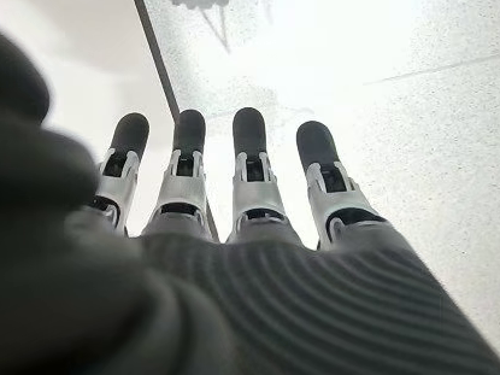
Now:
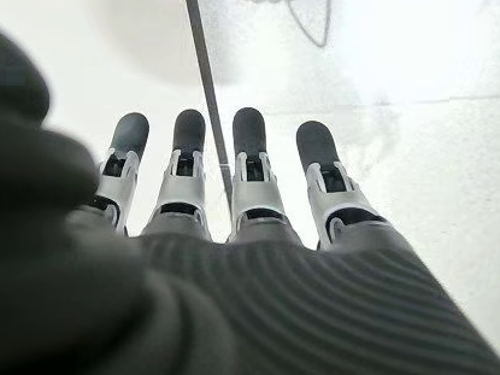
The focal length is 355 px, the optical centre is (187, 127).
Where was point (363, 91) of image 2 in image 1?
[328, 75]
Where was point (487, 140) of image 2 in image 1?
[452, 109]
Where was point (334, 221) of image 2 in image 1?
on the gripper
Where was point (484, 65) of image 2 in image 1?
[442, 35]
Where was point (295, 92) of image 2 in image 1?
[259, 84]
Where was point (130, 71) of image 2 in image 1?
[83, 81]
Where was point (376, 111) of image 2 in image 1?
[343, 94]
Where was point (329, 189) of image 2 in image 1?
on the gripper
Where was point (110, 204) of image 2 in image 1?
on the gripper
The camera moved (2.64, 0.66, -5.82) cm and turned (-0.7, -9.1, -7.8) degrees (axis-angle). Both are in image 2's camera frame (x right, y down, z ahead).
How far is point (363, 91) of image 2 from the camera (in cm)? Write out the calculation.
Match in image 1: (328, 75)
Lens distortion: small
Without the rotation = (328, 75) rotated by (0.7, 9.1, 7.8) degrees = (405, 91)
Disparity in x = 405 - 363 = 42 px
Pixels from centre = 405 - 187 = 218 px
Depth = (focal length * move right - pixels from centre * move ahead) / disparity = (355 * 2.64 - 218 * (-5.82)) / 42 = (937.2 - (-1268.76)) / 42 = 2205.96 / 42 = 52.5 cm
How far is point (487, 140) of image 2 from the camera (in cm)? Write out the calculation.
Match in image 1: (452, 109)
Lens distortion: small
Without the rotation = (452, 109) rotated by (0.7, 9.1, 7.8) degrees = (553, 147)
Disparity in x = 553 - 487 = 66 px
Pixels from centre = 553 - 187 = 366 px
Depth = (focal length * move right - pixels from centre * move ahead) / disparity = (355 * 2.64 - 366 * (-5.82)) / 66 = (937.2 - (-2130.12)) / 66 = 3067.32 / 66 = 46.5 cm
